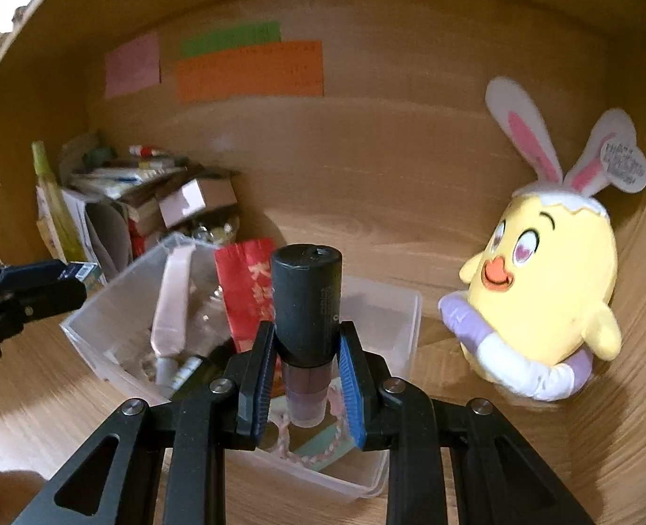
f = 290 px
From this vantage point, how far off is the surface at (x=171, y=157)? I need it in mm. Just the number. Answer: 356
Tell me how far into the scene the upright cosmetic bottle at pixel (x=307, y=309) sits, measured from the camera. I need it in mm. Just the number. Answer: 98
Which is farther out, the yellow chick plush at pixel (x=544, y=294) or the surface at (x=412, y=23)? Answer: surface at (x=412, y=23)
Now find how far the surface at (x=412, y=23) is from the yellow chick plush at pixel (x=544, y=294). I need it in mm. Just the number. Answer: 268
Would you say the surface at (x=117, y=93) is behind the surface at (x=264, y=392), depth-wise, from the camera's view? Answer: Yes
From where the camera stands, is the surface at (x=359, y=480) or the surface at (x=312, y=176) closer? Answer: surface at (x=359, y=480)
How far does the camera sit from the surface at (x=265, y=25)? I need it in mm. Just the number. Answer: 240
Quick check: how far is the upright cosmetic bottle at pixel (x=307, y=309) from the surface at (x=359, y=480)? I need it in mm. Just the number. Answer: 162
